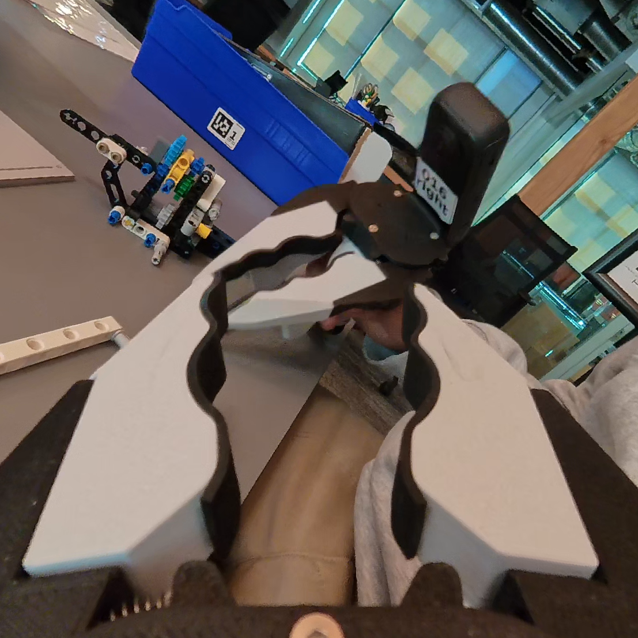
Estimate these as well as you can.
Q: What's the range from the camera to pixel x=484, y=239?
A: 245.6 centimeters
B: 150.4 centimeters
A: A
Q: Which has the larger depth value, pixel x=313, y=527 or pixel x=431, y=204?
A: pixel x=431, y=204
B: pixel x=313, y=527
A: A
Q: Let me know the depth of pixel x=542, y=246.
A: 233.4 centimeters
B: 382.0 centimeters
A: A
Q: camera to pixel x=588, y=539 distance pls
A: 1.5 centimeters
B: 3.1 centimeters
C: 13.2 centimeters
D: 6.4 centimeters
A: D
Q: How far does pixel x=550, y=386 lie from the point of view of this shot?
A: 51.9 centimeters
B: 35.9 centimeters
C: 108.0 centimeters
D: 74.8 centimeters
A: B
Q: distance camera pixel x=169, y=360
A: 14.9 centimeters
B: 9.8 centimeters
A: B
